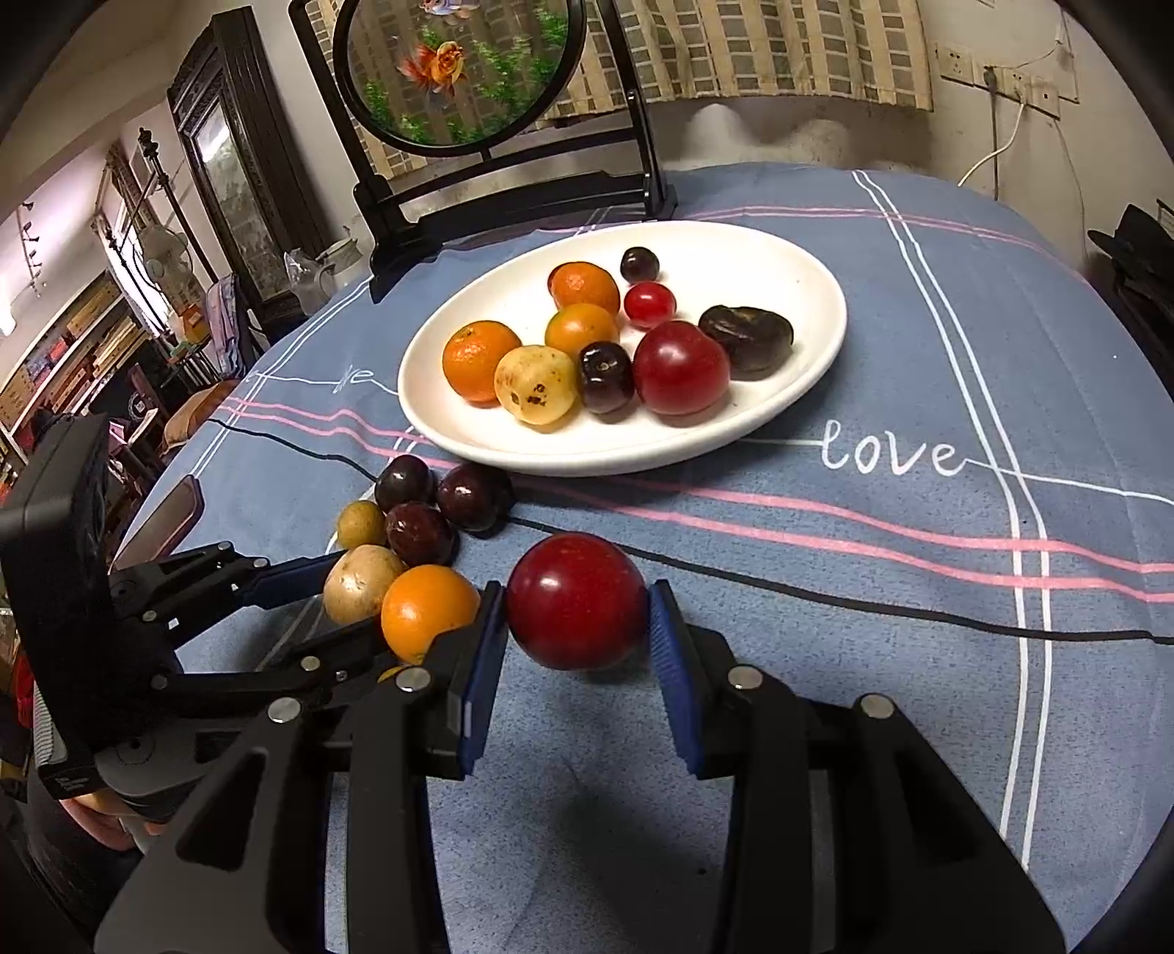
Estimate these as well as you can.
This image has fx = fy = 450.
**Question:** Tell me the distance from the camera to the red plum.
**Answer:** 10.5 cm

**Question:** 1 cm wide hole, the red plum pass or not
**Answer:** nope

